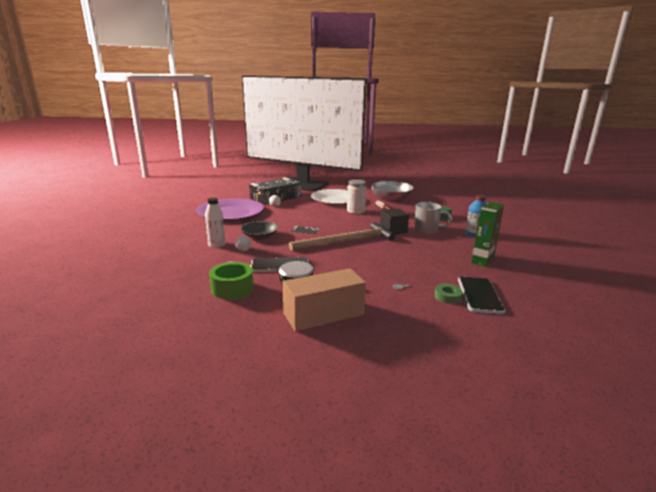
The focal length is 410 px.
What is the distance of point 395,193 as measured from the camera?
160.6 centimetres

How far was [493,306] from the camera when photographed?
90.1 centimetres

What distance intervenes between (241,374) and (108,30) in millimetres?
2068

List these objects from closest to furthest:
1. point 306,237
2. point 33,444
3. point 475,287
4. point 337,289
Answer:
point 33,444, point 337,289, point 475,287, point 306,237

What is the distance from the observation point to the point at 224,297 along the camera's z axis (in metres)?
0.929

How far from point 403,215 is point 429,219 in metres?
0.087

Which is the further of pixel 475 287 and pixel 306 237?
pixel 306 237

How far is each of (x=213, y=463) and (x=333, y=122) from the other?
143.5cm

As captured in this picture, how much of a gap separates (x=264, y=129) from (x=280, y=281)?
108.3 cm

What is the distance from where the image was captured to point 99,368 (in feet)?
2.332

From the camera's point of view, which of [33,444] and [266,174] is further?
[266,174]

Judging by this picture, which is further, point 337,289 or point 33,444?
point 337,289

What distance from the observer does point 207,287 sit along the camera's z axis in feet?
3.222

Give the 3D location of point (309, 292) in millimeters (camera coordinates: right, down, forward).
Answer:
(-37, 92, 806)

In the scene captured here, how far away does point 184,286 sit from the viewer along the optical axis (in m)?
0.986

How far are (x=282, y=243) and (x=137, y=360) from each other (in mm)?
585

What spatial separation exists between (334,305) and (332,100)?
1115 mm

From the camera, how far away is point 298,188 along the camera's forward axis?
1685 mm

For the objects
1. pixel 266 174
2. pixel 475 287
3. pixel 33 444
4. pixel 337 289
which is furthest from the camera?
pixel 266 174

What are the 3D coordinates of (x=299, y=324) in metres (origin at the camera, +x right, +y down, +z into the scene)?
(-0.057, 0.159, 0.817)

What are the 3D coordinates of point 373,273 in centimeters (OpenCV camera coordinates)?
(12.0, 7.3, 106.0)

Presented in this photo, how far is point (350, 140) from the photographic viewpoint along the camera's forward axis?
1.706m

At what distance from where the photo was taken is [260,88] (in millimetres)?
1807
